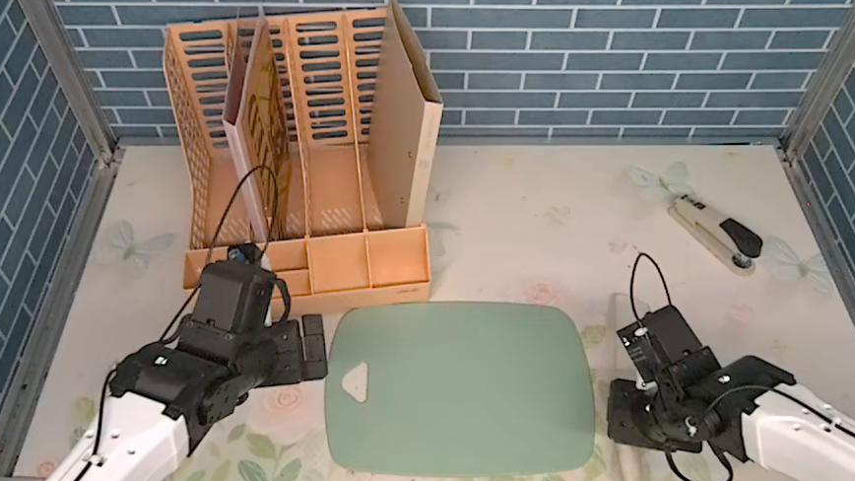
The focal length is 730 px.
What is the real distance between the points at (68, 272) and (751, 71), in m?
1.123
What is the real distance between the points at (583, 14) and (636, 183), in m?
0.296
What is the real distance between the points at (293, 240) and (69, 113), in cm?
47.8
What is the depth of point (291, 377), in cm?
73.9
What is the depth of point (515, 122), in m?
1.256
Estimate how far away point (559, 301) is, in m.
1.035
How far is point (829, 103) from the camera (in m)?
1.180
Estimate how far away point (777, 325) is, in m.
1.031
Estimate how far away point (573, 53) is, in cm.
112.9
